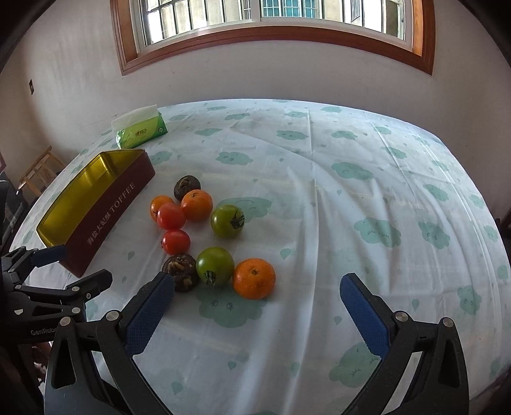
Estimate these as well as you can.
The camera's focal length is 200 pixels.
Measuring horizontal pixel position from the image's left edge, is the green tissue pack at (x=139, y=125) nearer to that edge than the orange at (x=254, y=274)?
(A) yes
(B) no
A
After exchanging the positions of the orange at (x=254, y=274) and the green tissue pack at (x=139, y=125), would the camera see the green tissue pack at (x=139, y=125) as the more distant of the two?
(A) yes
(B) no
B
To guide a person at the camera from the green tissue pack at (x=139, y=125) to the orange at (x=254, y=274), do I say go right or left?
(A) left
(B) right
B
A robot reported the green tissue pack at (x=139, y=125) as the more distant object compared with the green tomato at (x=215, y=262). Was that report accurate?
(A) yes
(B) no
A
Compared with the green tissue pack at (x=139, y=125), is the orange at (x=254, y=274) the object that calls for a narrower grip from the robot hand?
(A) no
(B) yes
B
